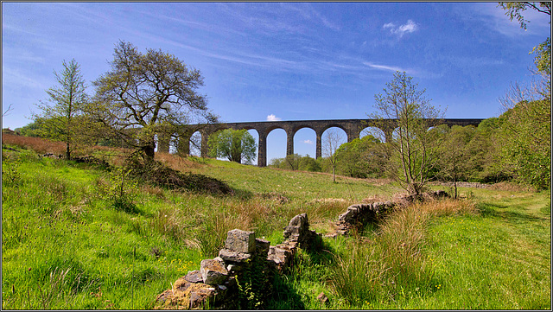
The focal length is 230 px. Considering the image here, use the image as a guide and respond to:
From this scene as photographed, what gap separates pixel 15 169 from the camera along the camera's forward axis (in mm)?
6504

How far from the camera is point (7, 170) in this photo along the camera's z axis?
6.74m

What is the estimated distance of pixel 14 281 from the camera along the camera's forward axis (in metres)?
2.70

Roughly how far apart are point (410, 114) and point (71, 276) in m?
12.9

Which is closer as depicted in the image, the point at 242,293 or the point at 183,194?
the point at 242,293

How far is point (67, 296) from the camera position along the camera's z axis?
2.51 meters

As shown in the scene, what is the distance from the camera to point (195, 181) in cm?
1326

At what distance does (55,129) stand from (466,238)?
19.7m

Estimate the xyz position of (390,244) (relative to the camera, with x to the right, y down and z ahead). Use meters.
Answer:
(2.39, 1.86, 4.87)

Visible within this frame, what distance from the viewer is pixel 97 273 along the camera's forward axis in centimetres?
316

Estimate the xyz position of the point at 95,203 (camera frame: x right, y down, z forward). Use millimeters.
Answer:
(-4784, 1256, 6105)

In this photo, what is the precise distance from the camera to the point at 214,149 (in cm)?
1386

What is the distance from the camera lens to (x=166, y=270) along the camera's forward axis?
359cm

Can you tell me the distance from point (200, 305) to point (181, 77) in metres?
14.4

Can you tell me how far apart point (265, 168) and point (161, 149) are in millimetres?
24660

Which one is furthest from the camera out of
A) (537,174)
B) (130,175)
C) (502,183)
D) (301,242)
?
(502,183)

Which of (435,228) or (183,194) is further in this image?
(183,194)

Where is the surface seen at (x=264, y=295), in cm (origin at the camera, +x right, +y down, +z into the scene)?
(-17, 202, 335)

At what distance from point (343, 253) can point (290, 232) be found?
122cm

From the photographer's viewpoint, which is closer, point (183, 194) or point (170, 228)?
point (170, 228)

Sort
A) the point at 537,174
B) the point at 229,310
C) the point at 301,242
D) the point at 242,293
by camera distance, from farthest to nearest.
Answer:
1. the point at 537,174
2. the point at 301,242
3. the point at 242,293
4. the point at 229,310

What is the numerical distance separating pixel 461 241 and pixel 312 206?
503 centimetres

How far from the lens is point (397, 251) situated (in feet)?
14.1
